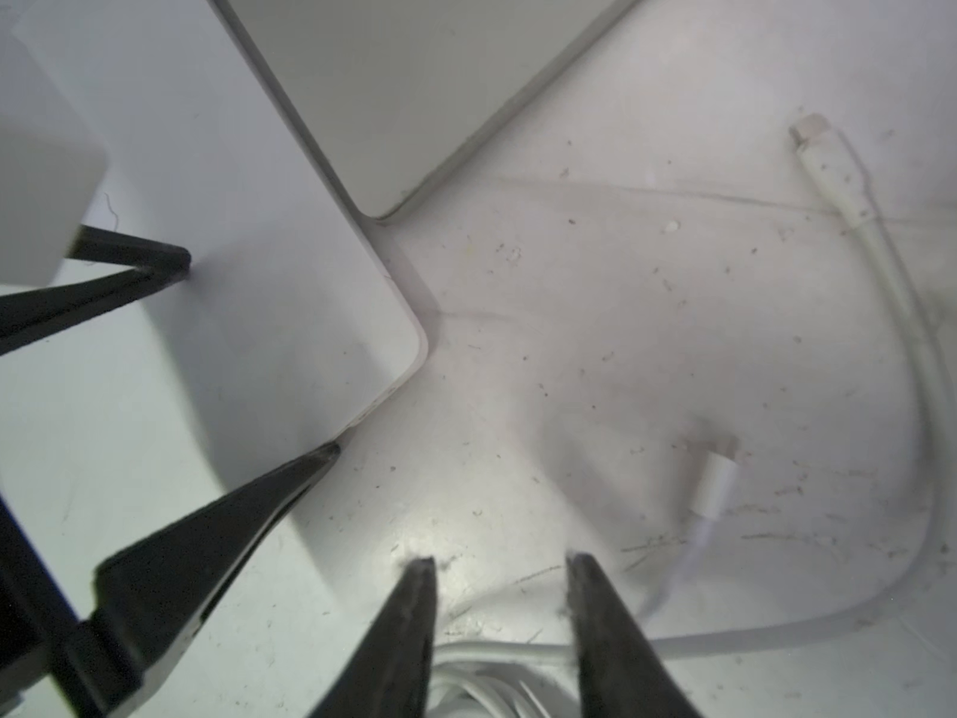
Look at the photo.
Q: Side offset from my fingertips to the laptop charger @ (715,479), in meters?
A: The sideways correction needed to align the end effector with the laptop charger @ (715,479) is 0.066m right.
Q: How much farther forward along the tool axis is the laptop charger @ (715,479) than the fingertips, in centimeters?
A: In the gripper's forward direction, the gap from the tips to the laptop charger @ (715,479) measures 3.3cm.
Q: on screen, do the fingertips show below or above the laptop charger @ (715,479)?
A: The fingertips appear below the laptop charger @ (715,479) in the picture.
